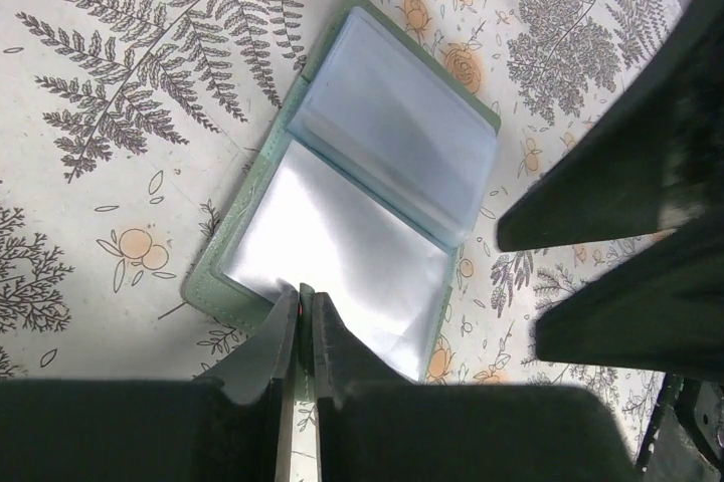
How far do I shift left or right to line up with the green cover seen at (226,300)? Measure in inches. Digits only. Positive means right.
-1.1

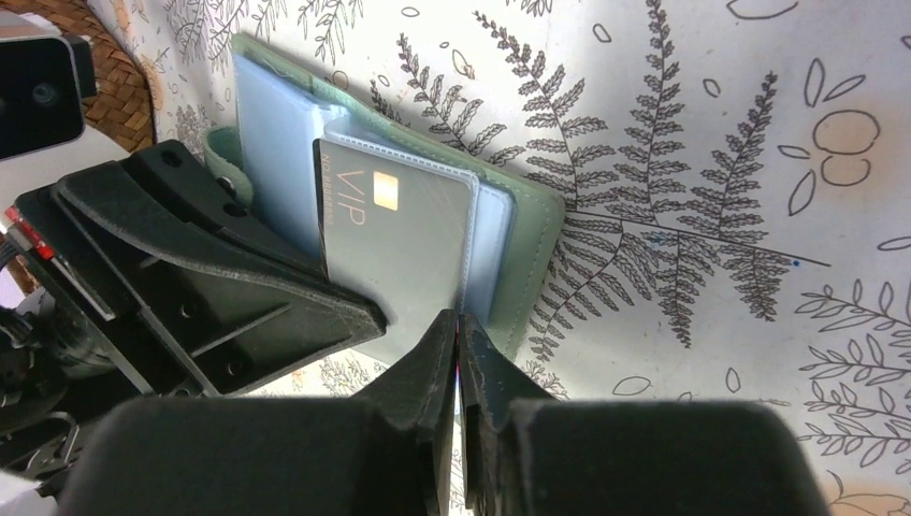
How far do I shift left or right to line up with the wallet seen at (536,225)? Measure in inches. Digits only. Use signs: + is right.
0.8

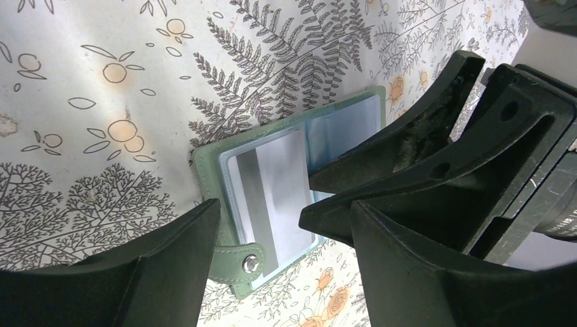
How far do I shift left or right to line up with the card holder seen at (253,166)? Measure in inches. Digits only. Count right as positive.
-0.7

